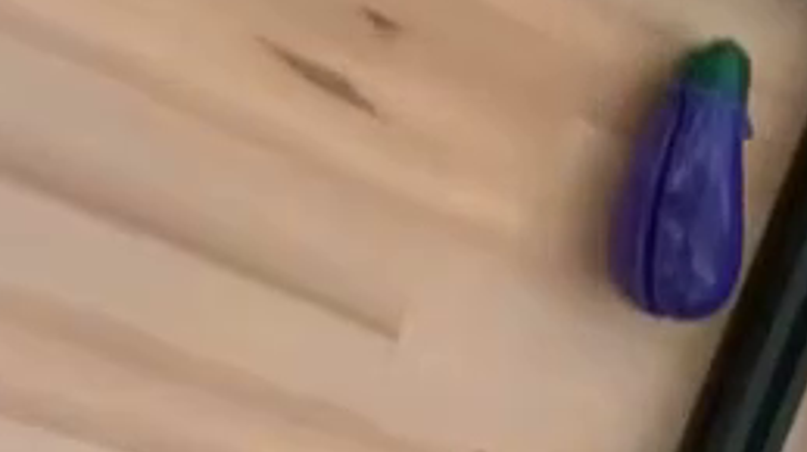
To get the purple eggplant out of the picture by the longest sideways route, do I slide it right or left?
Left
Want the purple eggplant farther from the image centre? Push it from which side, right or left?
Left
